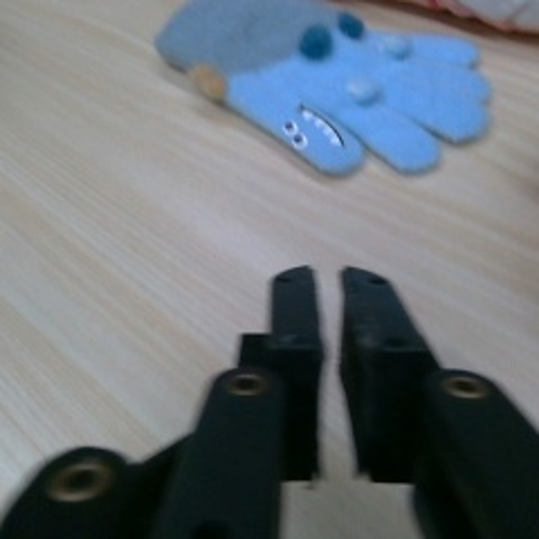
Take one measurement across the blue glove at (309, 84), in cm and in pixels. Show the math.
Physical span ≈ 13.9 cm
Edge pixels: (159, 44), (482, 130)
Span in the image = √((482 - 159)² + (130 - 44)²) = 334 px
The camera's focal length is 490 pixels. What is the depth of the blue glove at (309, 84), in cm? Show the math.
Distance = focal length × physical span / span in the image = 490 × 13.9 / 334 = 20.4 cm
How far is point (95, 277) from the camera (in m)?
0.166
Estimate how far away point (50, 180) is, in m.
0.189
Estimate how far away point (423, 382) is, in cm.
7.3
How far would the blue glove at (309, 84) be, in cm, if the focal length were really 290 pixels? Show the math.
Distance = focal length × physical span / span in the image = 290 × 13.9 / 334 = 12.1 cm
